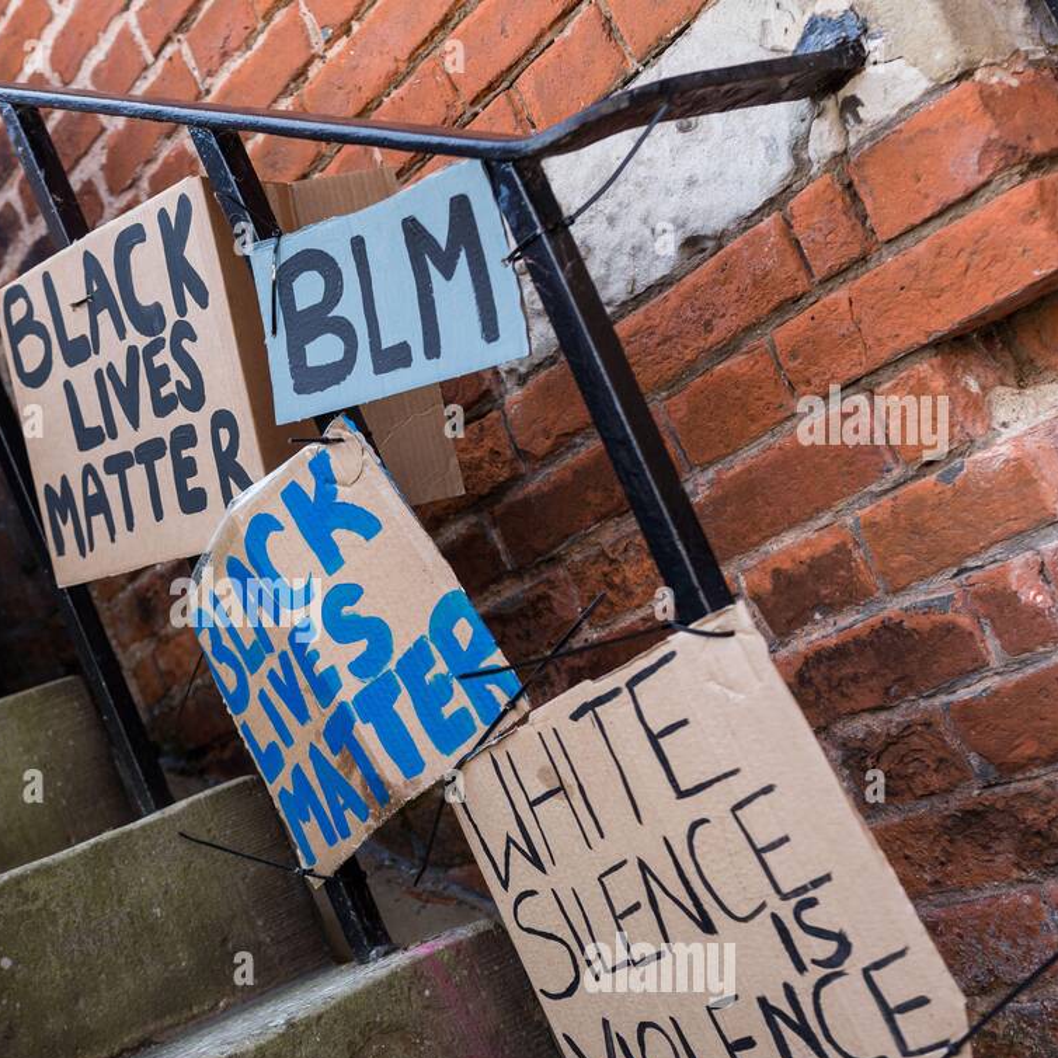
Query: So how far away from us is the metal railing post at (21, 480) in this picture?
Result: 2.20 m
Query: Camera distance of the spot at pixel (1032, 21)?
Result: 1.59 m
Query: How far is the weathered brick at (964, 145) from the spot at pixel (524, 504)?
Result: 0.55 m
Query: What depth would a depth sensor at the camera report for the spot at pixel (524, 504)?
Result: 1.96 m
Query: Give me the depth of the weathered brick at (964, 145).
Result: 1.56 m
Query: Is the gap between the camera and the spot at pixel (68, 923) smaller than 4 m? Reply YES or NO.
Result: YES
